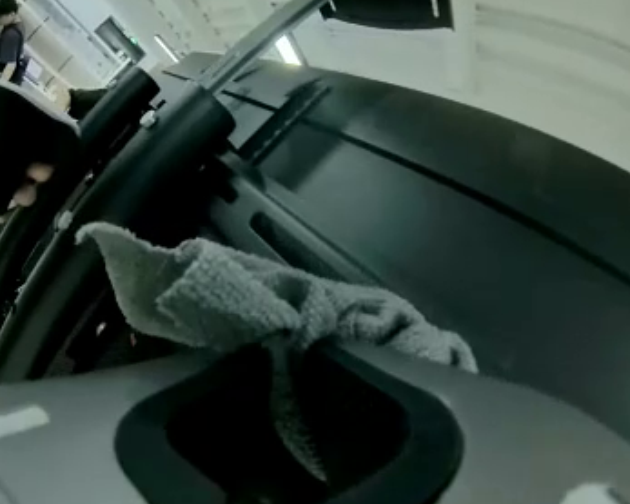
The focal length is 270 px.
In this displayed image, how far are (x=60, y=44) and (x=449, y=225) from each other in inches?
222.81

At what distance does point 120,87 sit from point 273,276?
1.125ft

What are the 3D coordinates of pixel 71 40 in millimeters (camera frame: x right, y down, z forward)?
(-3921, -3185, 2570)

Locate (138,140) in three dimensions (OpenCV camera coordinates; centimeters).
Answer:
(-11.4, -6.8, 14.6)

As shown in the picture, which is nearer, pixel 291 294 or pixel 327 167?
pixel 291 294

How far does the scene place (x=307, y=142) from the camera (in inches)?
11.01

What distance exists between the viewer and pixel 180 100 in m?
0.148

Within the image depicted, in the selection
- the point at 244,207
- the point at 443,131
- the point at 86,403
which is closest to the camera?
the point at 86,403

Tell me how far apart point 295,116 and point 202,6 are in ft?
12.061

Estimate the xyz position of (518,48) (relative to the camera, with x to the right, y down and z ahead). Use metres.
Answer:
(1.074, -0.978, 0.978)

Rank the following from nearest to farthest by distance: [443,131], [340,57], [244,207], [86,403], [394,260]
1. [86,403]
2. [244,207]
3. [394,260]
4. [443,131]
5. [340,57]

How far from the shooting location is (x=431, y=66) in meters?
1.458

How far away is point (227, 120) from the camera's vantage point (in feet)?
0.548

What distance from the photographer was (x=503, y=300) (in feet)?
0.540

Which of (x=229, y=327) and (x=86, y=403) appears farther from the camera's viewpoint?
(x=229, y=327)

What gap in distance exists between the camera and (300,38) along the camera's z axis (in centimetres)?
198.8

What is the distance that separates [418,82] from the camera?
1.650 m

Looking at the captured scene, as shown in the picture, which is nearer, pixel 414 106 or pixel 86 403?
pixel 86 403

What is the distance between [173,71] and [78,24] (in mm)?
4920

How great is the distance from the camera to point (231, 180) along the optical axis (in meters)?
0.170

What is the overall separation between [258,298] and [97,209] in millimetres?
134

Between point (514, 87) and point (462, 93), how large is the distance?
1.031 feet

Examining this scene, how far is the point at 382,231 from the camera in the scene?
8.32 inches
